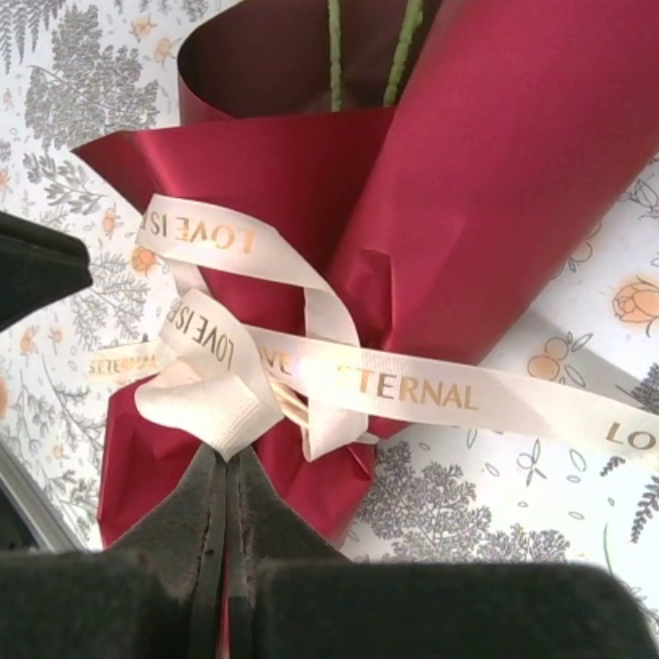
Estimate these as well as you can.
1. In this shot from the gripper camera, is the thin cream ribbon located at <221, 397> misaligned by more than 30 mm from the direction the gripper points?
No
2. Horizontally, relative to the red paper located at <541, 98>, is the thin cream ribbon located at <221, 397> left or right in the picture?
left
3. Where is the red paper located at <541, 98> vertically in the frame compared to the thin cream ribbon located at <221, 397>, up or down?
up
